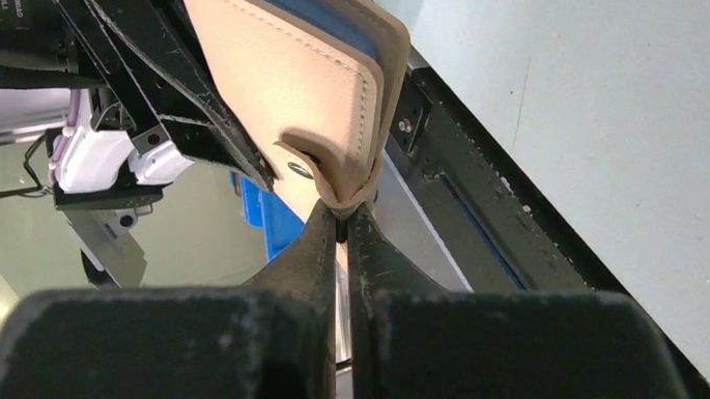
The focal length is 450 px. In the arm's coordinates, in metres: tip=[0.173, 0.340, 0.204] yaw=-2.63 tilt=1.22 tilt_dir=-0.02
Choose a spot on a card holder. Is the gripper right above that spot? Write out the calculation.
Card holder: pixel (307, 83)
Spot straight below the gripper: (693, 130)
Error right in the picture ≈ 0.013 m (measured parallel to the ground, though from here the point appears left of the landing spot)
Error up in the picture ≈ 0.045 m
Picture right, in the arm's axes = (cos(yaw), sin(yaw)) = (cos(-2.63), sin(-2.63)) = (-0.872, -0.490)
Picture up, in the arm's axes = (-sin(yaw), cos(yaw)) = (0.490, -0.872)
Move = error right × picture right + error up × picture up = 0.013 × (-0.872, -0.490) + 0.045 × (0.490, -0.872) = (0.011, -0.046) m
Goal = tip + move = (0.173, 0.340) + (0.011, -0.046) = (0.184, 0.294) m
Distance to move = √(0.011² + (-0.046)²) = 0.047 m
Lined up (within 0.02 m)? 0.047 ≥ 0.02, so no
